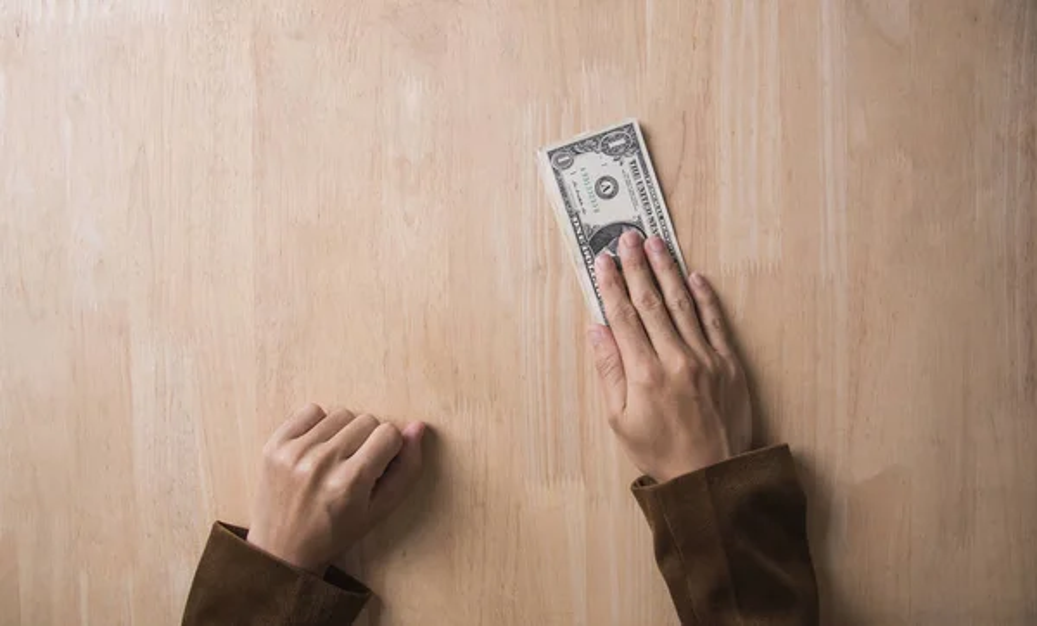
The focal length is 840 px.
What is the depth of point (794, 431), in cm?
56.6
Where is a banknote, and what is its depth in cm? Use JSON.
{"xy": [605, 198], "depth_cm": 56.8}
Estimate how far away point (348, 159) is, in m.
0.582
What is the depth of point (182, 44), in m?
0.592
